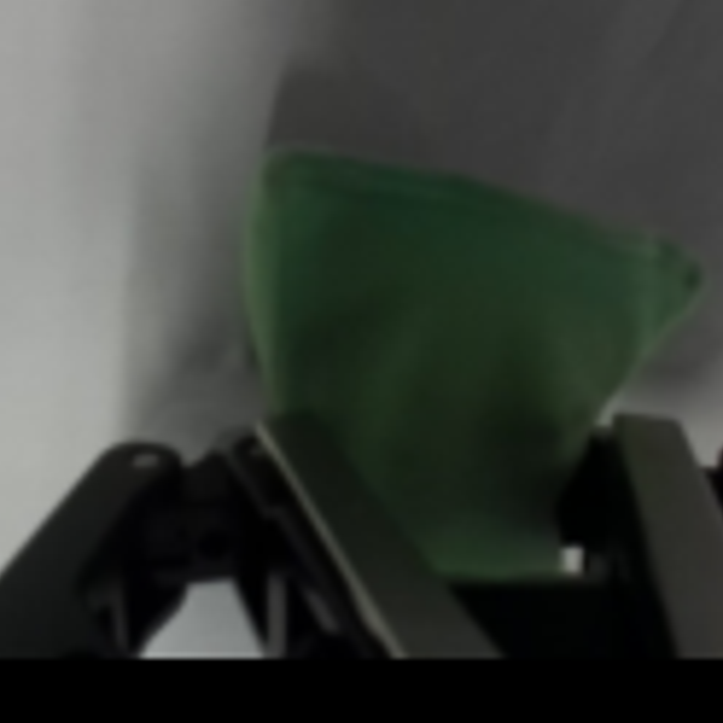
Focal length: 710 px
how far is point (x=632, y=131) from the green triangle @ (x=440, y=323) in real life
Close to 5.8 centimeters.
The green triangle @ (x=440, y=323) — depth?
Close to 13.7 centimeters.
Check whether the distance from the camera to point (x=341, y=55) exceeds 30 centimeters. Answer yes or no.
no
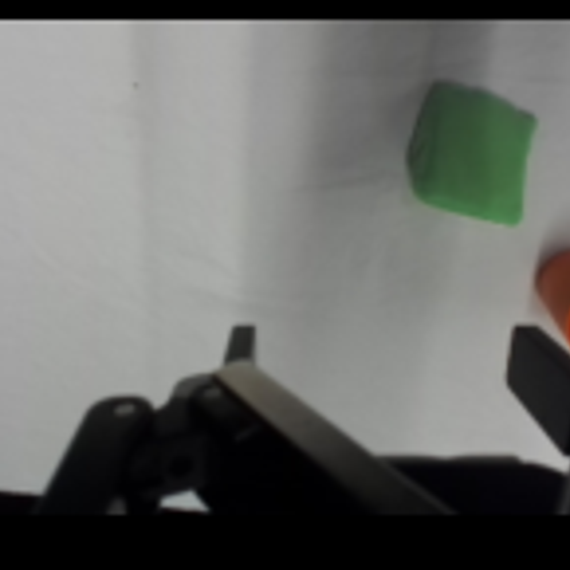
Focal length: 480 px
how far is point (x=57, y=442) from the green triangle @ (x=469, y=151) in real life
Close to 49.8 centimeters.
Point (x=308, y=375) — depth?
Close to 46.7 centimeters.
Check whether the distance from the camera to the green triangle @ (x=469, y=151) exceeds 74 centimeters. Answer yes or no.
no
